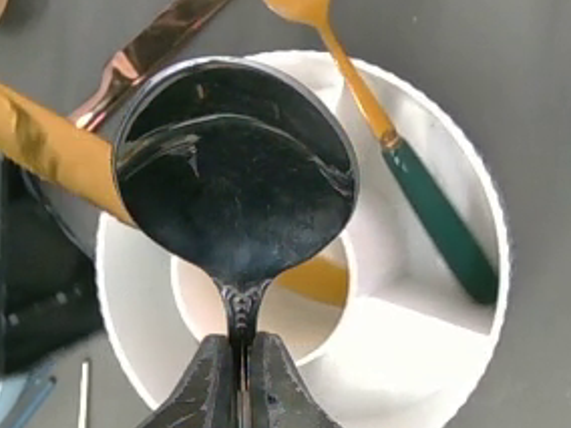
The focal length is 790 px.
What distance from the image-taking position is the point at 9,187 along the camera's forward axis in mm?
257

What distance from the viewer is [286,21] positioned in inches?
14.56

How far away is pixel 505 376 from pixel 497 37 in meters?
0.15

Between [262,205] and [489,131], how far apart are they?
0.748ft

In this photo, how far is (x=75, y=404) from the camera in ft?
1.34

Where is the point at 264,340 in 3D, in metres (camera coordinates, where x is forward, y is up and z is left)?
(0.136, -0.022, 0.004)

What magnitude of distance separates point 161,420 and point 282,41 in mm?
293

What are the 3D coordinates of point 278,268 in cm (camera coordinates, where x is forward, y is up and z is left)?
(13.7, -1.0, 0.1)

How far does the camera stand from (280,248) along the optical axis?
0.14m

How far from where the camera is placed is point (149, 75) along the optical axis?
0.39 m

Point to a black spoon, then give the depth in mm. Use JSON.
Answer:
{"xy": [236, 185], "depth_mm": 136}

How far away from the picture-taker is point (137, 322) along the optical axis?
0.933ft

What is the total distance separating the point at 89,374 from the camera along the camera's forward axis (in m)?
0.41

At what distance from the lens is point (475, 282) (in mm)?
269
